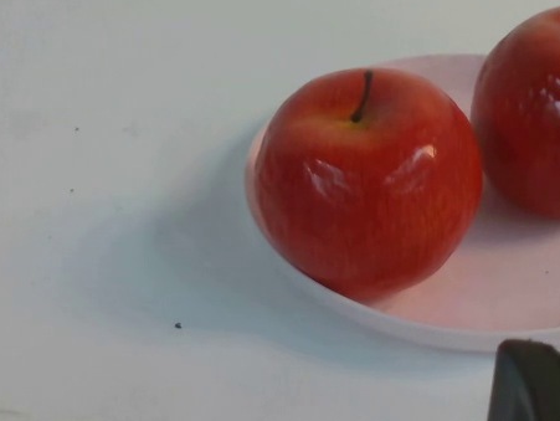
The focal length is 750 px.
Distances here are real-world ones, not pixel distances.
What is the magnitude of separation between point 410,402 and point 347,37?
0.841 ft

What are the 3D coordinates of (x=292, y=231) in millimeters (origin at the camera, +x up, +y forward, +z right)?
(-7, 251, 4)

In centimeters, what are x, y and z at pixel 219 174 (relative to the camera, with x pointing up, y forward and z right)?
(1.7, 35.7, -2.9)

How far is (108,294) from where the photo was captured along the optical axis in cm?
30.2

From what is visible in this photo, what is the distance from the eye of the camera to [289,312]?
288 mm

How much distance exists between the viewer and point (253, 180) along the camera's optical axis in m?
0.268

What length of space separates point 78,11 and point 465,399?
0.367 meters

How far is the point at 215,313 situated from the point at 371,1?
27.0cm

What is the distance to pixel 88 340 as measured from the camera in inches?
11.16

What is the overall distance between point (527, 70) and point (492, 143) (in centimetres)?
3.0

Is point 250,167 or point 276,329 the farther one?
point 250,167

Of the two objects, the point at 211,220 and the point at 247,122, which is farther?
the point at 247,122

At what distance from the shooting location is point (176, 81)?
0.424 metres

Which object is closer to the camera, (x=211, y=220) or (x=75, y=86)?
(x=211, y=220)

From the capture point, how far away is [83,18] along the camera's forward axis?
492 mm

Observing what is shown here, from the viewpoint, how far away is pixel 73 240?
328mm

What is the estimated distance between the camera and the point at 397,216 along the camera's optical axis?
0.241m

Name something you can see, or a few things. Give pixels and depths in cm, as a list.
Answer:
- rim apple [366, 181]: 23.8 cm
- pink plate [519, 308]: 28.0 cm
